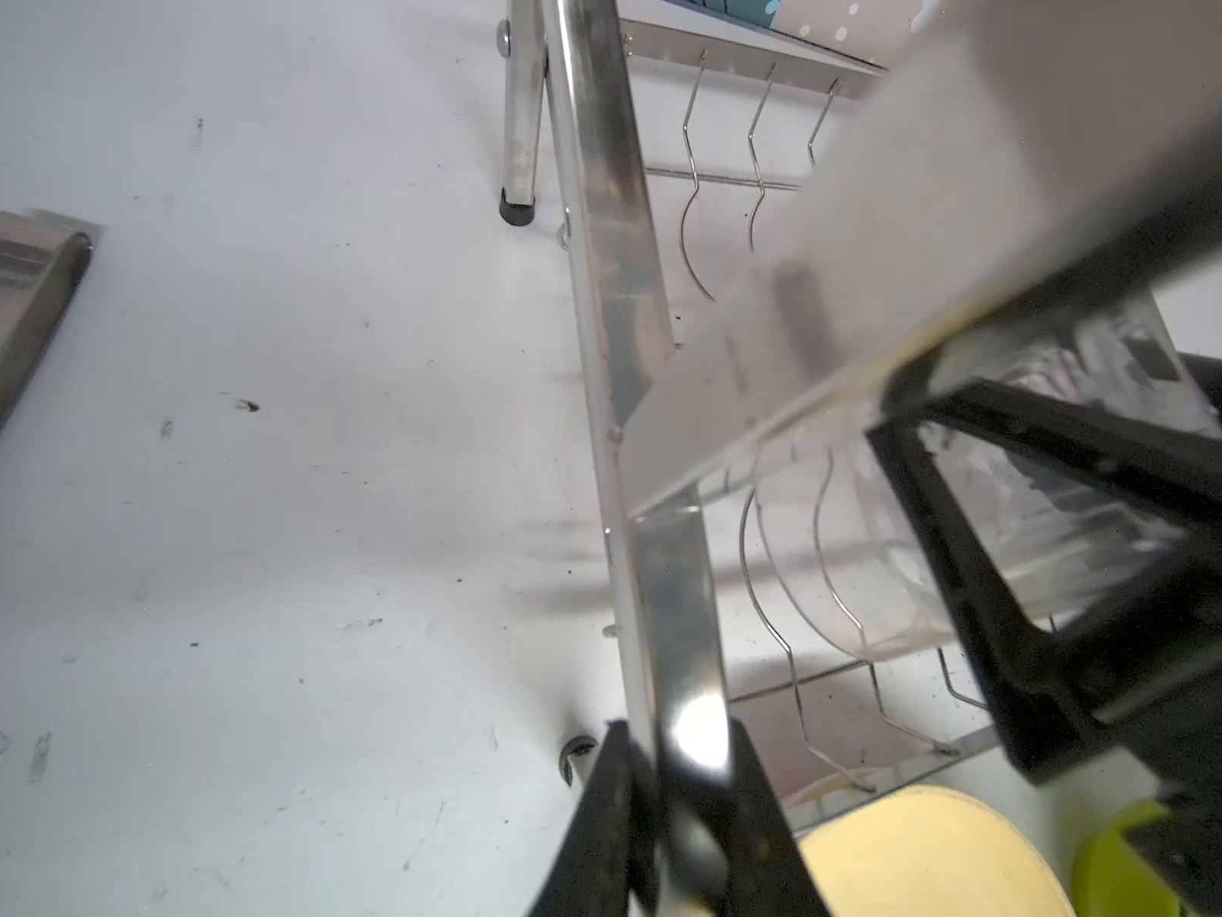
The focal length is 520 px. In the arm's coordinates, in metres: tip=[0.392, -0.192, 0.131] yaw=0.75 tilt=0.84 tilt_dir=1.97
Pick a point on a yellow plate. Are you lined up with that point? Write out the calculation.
Yellow plate: at (922, 854)
Going straight down, the gripper lands at: (557, 682)
Gap right in the picture: about 0.144 m
Gap up in the picture: about -0.063 m
Picture right, in the arm's axes = (cos(yaw), sin(yaw)) = (cos(0.75), sin(0.75)) = (0.732, 0.682)
Picture up, in the arm's axes = (-sin(yaw), cos(yaw)) = (-0.682, 0.732)
Move = gap right * picture right + gap up * picture up = 0.144 * (0.732, 0.682) + (-0.063) * (-0.682, 0.732) = (0.148, 0.052) m
Target = tip + move = (0.392, -0.192) + (0.148, 0.052) = (0.540, -0.140) m
Length of the move = sqrt(0.148^2 + 0.052^2) = 0.157 m
Lined up (within 0.02 m)? 0.157 >= 0.02, so no
